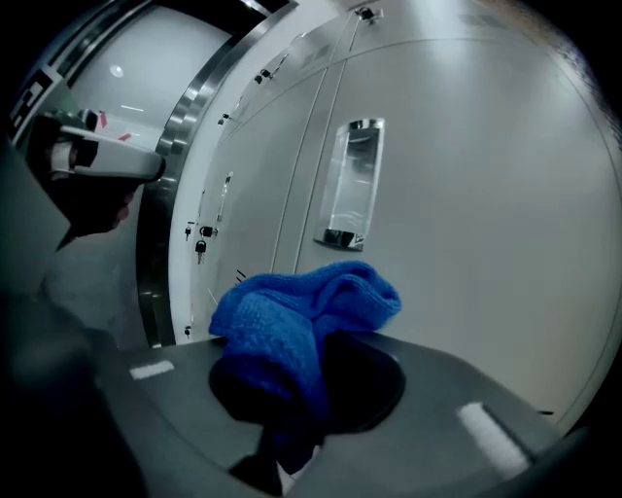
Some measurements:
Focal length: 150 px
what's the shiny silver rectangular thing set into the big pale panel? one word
handle

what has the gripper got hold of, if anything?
a blue cloth

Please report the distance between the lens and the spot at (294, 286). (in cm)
9.2cm

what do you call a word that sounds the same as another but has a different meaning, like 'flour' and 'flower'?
a homophone

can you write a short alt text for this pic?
a gripper holds a blue cloth in front of pale cabinet doors with keys in their locks.

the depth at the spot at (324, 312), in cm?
9.0cm

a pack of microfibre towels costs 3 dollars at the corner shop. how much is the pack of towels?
3 dollars

